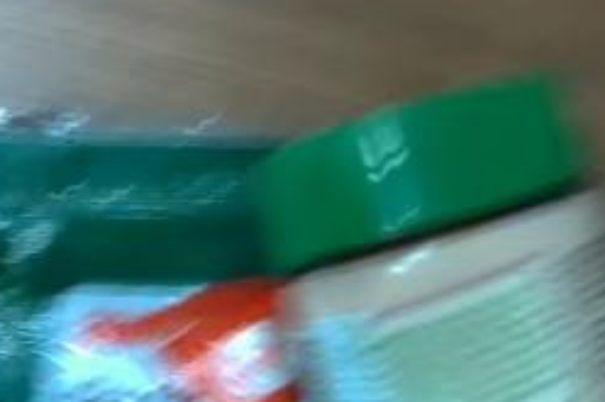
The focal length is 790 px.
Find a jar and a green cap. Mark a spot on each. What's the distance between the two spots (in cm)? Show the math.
Jar: pixel (469, 315), depth ≈ 14.0 cm
Green cap: pixel (457, 157), depth ≈ 14.9 cm
Gap across the image ≈ 2.8 cm
Depth gap = 14.9 - 14.0 = 0.9 cm
Distance = sqrt(gap across the image^2 + depth gap^2) = sqrt(2.8^2 + 0.9^2) = 2.9 cm
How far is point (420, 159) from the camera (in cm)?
15.0
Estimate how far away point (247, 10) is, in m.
0.212
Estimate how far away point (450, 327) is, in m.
0.140
